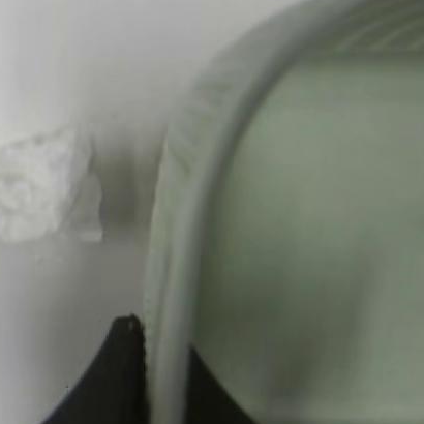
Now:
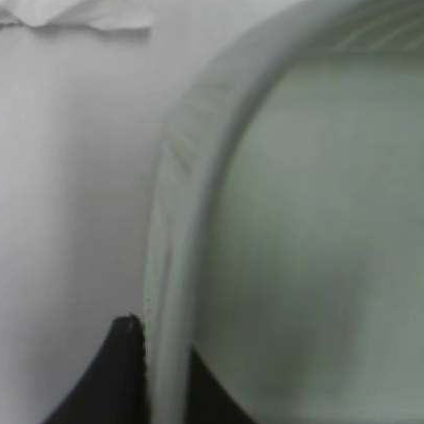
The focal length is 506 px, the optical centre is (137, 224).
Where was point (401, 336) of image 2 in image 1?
out of view
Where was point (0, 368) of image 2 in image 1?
out of view
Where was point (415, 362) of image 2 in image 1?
out of view
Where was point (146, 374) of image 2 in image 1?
on the gripper
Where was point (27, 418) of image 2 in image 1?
out of view
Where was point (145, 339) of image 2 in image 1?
on the gripper
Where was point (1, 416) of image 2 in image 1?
out of view
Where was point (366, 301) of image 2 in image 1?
out of view
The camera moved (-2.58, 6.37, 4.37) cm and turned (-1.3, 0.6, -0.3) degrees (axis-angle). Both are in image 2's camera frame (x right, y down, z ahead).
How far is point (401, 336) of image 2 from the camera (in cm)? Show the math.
In image 1: out of view, so can't triangulate
Depth ≈ 18.4 cm
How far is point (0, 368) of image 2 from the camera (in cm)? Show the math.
In image 1: out of view, so can't triangulate
Depth ≈ 18.8 cm
